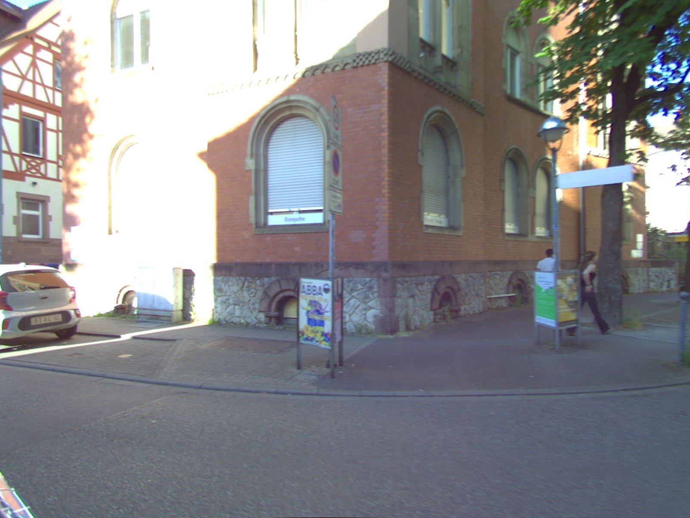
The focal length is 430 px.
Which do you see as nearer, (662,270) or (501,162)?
(501,162)

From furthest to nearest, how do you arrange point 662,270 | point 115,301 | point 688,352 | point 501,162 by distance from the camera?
1. point 662,270
2. point 501,162
3. point 115,301
4. point 688,352

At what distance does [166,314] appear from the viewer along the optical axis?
9662 mm

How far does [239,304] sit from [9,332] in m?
4.06

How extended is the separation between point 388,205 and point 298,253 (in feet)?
6.95

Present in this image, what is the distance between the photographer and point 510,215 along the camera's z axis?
1339cm

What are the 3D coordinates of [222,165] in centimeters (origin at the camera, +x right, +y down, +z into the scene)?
(-275, -204, 956)

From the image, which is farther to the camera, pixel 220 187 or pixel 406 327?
pixel 220 187

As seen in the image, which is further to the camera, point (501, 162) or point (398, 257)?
point (501, 162)

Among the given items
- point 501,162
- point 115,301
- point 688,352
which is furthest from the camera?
point 501,162

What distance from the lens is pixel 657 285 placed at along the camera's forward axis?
59.4 ft

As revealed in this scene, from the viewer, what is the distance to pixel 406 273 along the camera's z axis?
333 inches

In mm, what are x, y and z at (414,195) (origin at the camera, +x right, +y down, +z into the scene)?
(1416, -1270, 8874)

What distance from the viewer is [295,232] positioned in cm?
891

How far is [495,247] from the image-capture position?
40.1 ft

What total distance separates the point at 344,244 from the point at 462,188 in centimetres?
371

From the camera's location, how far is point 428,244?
9.27 m

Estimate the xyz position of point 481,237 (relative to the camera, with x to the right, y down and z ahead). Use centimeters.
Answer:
(352, -54, 1126)

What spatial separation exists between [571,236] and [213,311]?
12.5 m

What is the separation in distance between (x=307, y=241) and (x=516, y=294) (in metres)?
7.28

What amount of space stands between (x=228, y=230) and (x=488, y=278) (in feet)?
22.0

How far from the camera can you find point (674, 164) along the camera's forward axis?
13924 mm

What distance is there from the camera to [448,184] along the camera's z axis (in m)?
10.4
